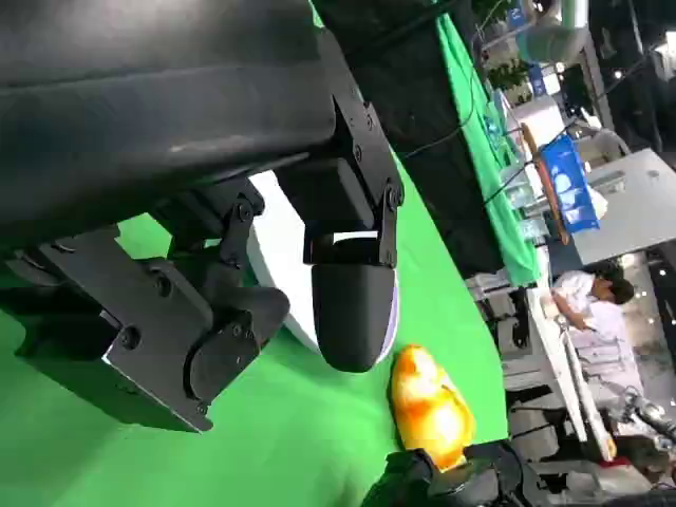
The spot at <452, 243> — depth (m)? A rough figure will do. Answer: ~1.02 m
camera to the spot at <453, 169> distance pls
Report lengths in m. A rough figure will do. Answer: ~0.92 m
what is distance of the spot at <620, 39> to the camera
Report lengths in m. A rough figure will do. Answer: ~4.46 m
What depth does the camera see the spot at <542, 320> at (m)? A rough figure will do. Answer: ~1.14 m
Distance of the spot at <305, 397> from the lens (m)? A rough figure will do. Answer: ~0.26 m
